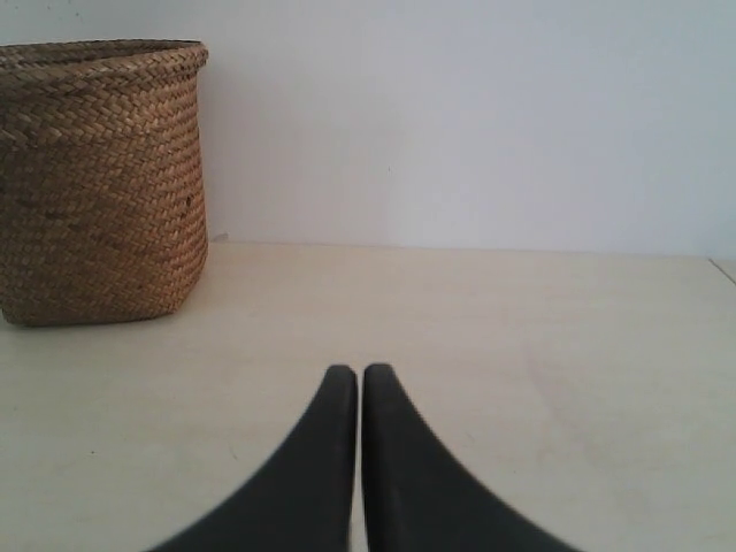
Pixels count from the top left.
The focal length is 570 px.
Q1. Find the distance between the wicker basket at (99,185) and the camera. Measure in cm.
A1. 47.3 cm

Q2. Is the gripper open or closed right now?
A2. Closed

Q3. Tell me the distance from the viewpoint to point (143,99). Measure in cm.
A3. 46.8 cm

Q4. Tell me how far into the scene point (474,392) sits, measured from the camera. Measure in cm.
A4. 45.1 cm

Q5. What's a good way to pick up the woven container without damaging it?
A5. Grip it gently by its thick rim so the weave isn't crushed.

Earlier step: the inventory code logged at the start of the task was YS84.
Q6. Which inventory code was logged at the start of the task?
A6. It was YS84.

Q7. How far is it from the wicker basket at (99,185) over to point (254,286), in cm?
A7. 19.4 cm

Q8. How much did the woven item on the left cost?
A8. I can't tell its price from a photo.

